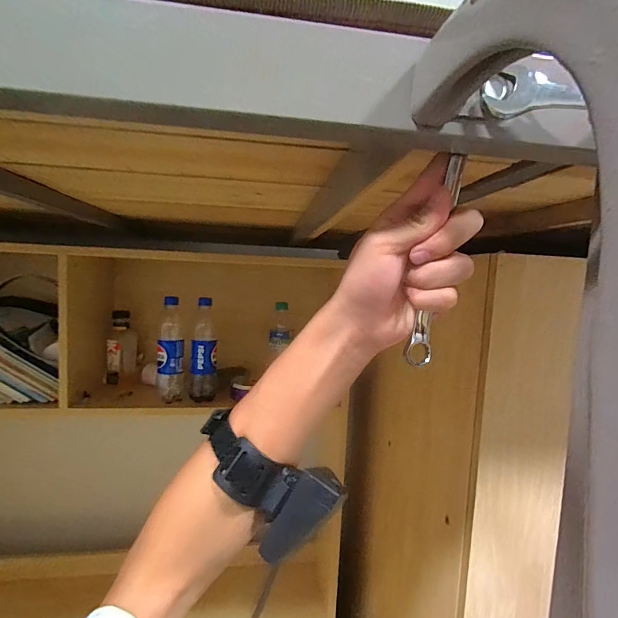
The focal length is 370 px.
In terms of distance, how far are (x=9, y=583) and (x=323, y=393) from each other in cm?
134.3

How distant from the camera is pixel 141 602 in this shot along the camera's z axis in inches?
9.49

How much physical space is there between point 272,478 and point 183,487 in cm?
6.4

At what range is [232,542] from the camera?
268 mm

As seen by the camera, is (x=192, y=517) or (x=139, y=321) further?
(x=139, y=321)

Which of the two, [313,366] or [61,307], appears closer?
[313,366]

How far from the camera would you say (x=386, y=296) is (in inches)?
10.02

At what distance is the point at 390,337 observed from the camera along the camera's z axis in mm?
271

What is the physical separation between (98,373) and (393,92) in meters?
0.93

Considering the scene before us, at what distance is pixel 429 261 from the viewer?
24.7 cm

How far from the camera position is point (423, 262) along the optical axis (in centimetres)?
24.9

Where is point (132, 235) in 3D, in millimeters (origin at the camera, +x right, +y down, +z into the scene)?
(-529, -221, 1111)

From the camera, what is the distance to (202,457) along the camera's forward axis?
0.28 meters

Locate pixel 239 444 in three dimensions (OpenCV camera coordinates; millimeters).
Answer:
(-50, 98, 268)

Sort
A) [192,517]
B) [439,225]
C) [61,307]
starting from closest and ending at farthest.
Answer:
1. [439,225]
2. [192,517]
3. [61,307]

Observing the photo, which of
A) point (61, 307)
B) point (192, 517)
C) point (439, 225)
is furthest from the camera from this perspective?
point (61, 307)

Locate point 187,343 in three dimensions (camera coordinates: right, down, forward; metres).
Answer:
(-0.274, 0.077, 0.834)

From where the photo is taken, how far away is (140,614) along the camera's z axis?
0.24 meters

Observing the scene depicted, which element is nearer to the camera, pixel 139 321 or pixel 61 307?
pixel 61 307

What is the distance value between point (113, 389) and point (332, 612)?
75.1 cm

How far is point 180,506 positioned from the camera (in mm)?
266

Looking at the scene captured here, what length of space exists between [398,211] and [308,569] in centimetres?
107.6

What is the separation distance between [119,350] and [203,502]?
758mm
